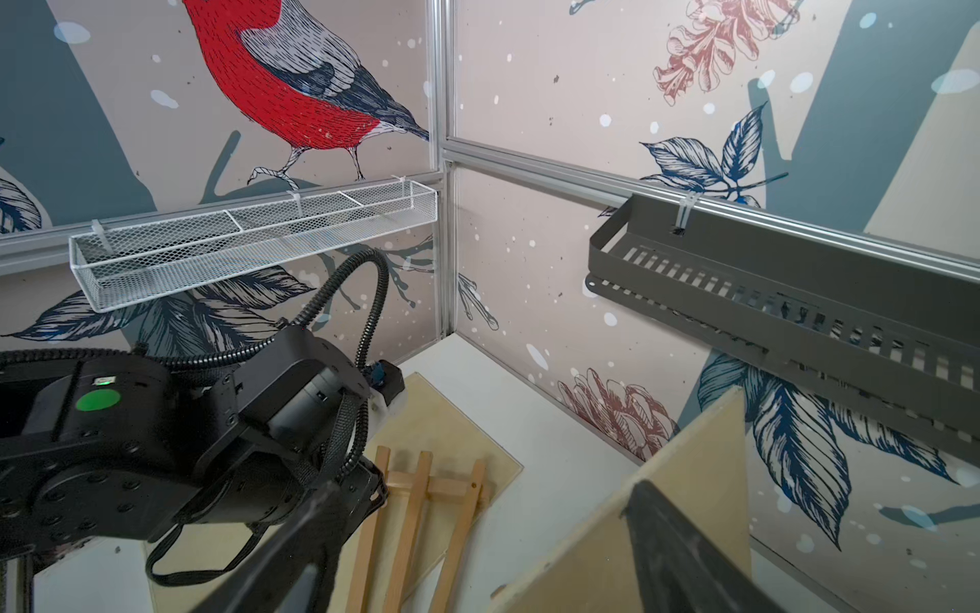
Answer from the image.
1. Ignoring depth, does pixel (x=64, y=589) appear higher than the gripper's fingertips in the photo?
No
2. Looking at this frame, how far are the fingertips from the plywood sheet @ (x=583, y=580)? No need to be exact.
About 16 cm
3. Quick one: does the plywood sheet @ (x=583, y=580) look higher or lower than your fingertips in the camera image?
Lower
